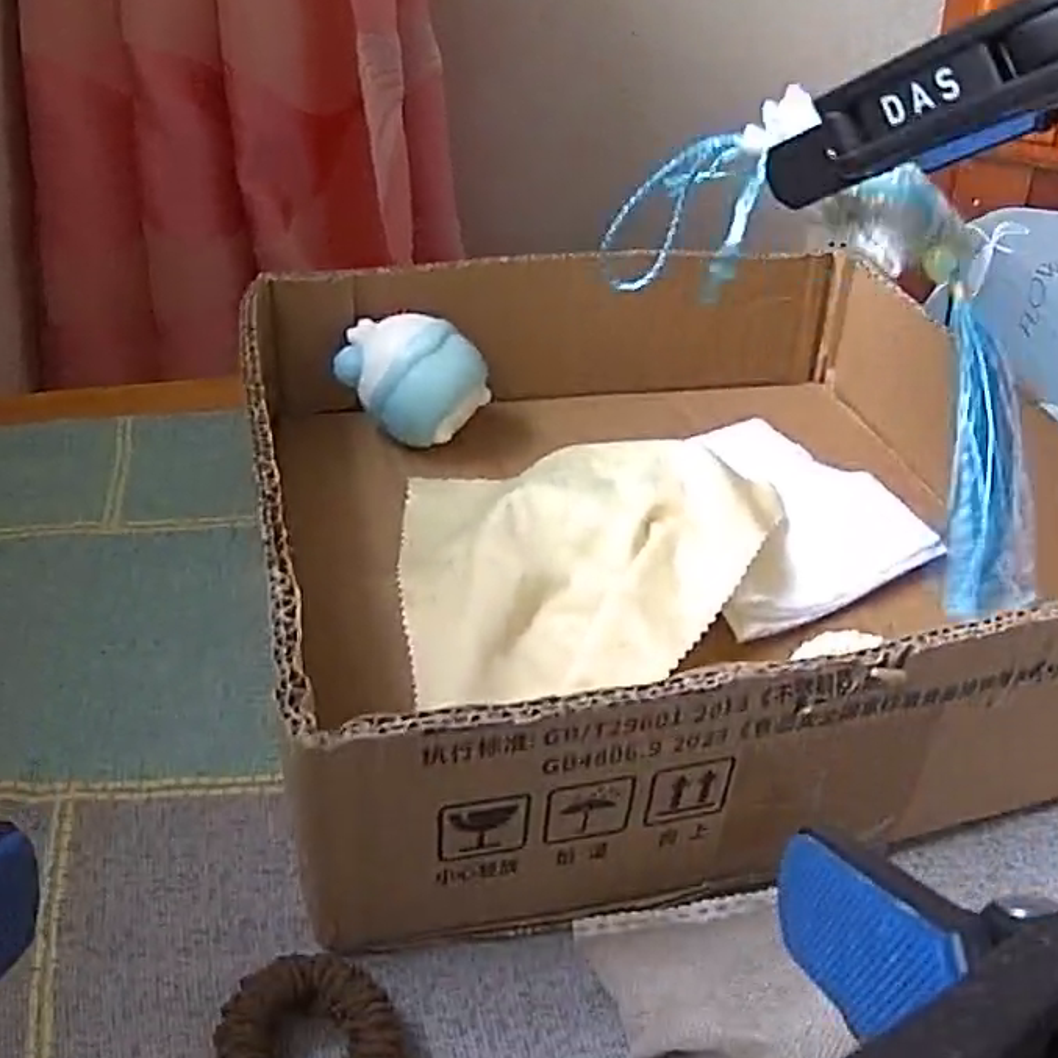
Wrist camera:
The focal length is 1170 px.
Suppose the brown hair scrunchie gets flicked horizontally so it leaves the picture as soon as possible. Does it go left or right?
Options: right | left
left
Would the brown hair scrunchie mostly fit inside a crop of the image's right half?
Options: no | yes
no
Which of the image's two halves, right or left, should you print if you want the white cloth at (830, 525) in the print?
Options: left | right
right
